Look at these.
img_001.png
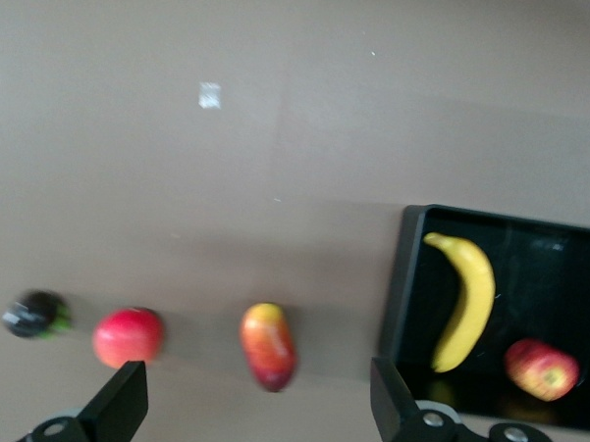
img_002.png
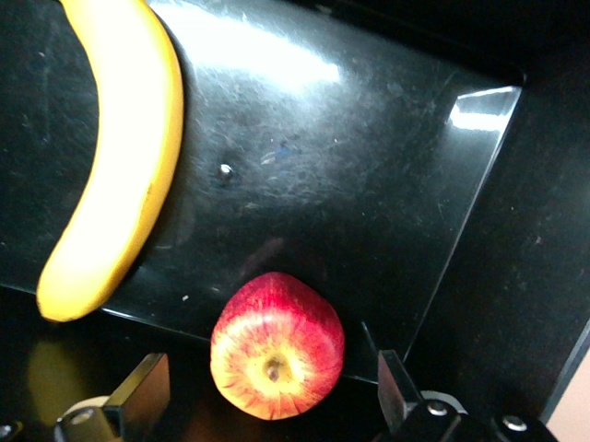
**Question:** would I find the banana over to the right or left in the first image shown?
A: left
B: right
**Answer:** B

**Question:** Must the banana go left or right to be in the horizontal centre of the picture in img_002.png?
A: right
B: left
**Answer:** A

